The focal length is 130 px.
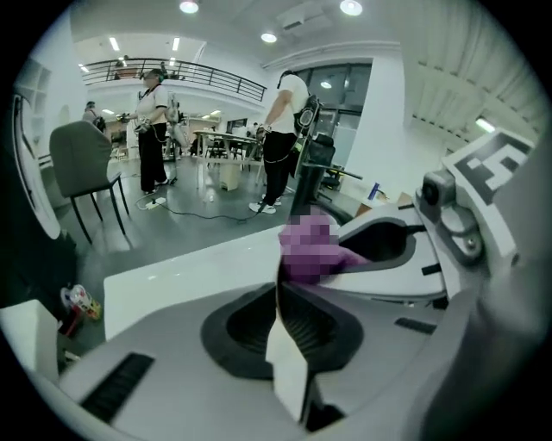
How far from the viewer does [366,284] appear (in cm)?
6.7

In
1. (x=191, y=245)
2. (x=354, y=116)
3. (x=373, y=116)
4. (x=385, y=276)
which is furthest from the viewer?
(x=354, y=116)

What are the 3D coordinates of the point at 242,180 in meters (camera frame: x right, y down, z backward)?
(-0.578, -0.660, -2.135)

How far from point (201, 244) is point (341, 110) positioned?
177.64 inches

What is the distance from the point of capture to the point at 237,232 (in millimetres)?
990

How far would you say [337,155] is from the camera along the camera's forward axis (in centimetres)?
331.0

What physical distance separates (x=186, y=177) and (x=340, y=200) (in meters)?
2.83

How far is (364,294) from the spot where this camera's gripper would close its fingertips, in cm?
6.5

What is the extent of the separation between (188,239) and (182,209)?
42.7 centimetres

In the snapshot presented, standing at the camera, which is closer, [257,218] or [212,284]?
[212,284]

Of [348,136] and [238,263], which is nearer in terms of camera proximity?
[238,263]

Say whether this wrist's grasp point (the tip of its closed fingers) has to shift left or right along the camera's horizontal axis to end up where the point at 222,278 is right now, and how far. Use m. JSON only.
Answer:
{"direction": "left", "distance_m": 0.088}

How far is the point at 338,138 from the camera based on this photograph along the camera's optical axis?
3.16m

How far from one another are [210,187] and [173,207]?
651mm

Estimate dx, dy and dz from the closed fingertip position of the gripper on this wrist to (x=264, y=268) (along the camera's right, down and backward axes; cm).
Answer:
(-2.9, 3.2, -10.3)

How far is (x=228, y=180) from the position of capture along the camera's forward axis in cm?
154.8

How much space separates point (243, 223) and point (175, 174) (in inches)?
69.15

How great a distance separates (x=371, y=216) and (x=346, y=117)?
14.369 ft

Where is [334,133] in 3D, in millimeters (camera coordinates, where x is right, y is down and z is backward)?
(1676, -2505, -3193)

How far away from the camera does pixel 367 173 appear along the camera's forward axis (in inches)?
105.88

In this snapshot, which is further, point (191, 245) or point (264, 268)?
point (191, 245)

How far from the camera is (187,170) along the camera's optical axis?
82.98 inches

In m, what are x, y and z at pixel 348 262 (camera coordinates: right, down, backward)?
(0.056, 0.034, -0.091)

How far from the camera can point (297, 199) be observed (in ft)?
0.75

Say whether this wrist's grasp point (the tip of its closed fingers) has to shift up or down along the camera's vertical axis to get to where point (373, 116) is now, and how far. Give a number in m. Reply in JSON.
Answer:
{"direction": "up", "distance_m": 2.516}

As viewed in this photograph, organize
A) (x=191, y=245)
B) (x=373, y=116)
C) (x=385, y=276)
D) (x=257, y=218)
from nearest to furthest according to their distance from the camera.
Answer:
1. (x=385, y=276)
2. (x=191, y=245)
3. (x=257, y=218)
4. (x=373, y=116)

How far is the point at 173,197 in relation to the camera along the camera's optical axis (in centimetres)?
118.5
